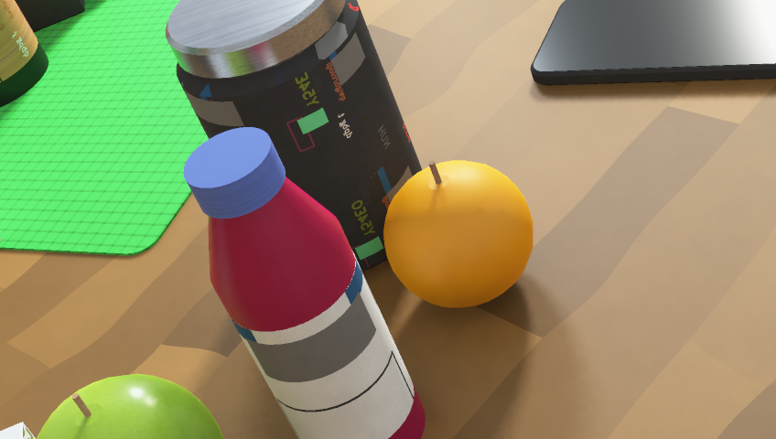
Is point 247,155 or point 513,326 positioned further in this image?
point 513,326

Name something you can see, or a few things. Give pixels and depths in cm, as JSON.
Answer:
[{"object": "bottle", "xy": [299, 296], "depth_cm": 40.2}]

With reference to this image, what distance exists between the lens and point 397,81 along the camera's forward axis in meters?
0.66

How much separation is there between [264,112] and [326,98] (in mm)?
25

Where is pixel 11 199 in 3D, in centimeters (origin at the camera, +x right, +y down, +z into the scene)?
(-21.0, -1.1, 68.9)

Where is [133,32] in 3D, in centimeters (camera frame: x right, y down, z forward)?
(-16.5, -12.1, 79.9)

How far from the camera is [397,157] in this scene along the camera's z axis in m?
0.53

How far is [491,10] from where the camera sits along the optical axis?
26.83 inches

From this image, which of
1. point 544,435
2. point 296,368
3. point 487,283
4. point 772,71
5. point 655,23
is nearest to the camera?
point 296,368

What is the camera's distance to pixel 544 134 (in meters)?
0.58

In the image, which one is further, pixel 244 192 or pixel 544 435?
pixel 544 435

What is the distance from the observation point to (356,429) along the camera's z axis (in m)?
0.44

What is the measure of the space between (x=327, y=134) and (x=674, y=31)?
0.20 m

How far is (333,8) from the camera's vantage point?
0.49 metres

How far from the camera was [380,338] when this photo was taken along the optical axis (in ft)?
1.43

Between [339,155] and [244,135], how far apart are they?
0.359 feet

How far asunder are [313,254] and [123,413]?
0.303 ft

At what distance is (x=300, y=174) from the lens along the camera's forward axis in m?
0.51
